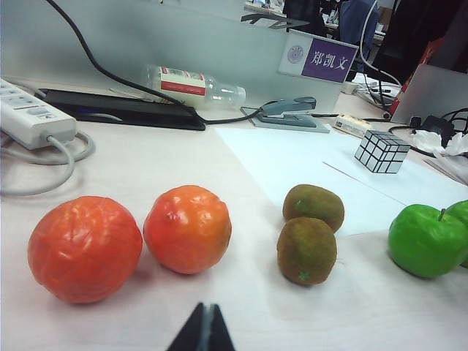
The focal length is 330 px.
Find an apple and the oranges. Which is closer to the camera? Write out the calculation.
Apple: at (427, 240), depth ≈ 35.0 cm
Oranges: at (85, 248), depth ≈ 22.3 cm
Depths: 22.3 < 35.0
Closer: oranges
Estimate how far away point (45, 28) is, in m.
0.54
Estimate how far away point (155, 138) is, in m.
0.51
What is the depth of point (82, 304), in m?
0.26
